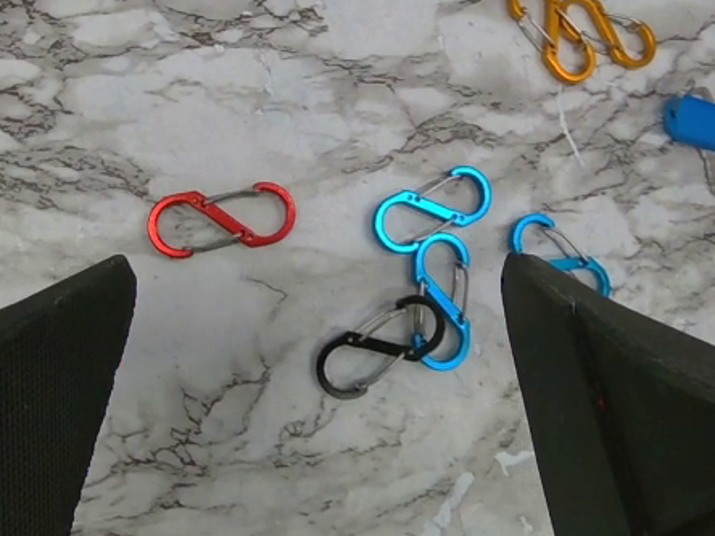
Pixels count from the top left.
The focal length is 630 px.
- A vertical line sweeps across the photo from right to left. Which does it reach last, the red clip at (x=194, y=198) or the blue tag at (x=702, y=124)? Return JSON.
- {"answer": "the red clip"}
- Which direction, right or left, is a sideways-moving arm going if it passes over the blue tag at (x=702, y=124) before the red clip at (x=194, y=198)? Return JSON.
- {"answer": "left"}
